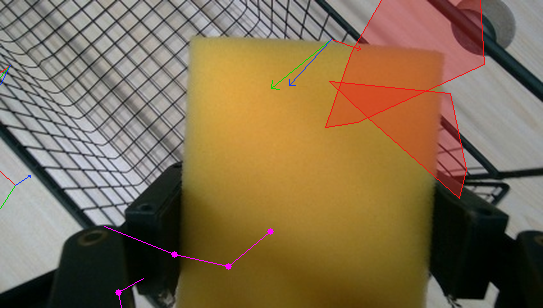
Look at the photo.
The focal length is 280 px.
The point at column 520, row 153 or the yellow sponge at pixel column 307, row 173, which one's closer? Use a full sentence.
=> Measured from the camera, the closer of the yellow sponge at pixel column 307, row 173 and the point at column 520, row 153 is the yellow sponge at pixel column 307, row 173.
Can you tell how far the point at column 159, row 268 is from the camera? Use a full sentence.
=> Along the camera's viewing axis, the point at column 159, row 268 is 6.5 cm out.
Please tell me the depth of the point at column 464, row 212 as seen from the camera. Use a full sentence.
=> The point at column 464, row 212 is at a depth of 6.4 cm.
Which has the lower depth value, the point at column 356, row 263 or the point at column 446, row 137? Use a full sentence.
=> The nearer to the camera, of the point at column 356, row 263 and the point at column 446, row 137, is the point at column 356, row 263.
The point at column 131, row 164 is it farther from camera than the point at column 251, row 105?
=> Yes.
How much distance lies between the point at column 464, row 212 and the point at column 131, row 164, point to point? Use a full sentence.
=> distance from the point at column 464, row 212 to the point at column 131, row 164 is roughly 19.9 cm
